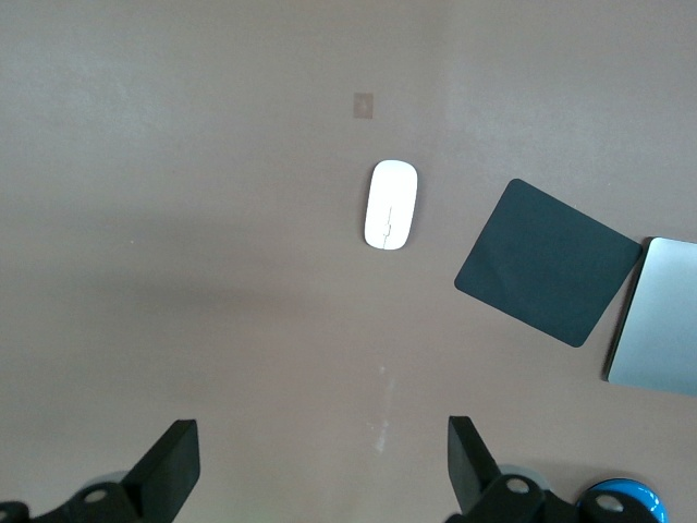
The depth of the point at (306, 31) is 49.8 cm.
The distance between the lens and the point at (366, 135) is 52.6 cm.
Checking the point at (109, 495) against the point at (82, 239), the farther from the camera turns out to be the point at (82, 239).
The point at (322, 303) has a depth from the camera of 57.4 cm.
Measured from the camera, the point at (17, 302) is 57.1 cm away.
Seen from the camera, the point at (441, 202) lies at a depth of 54.5 cm.
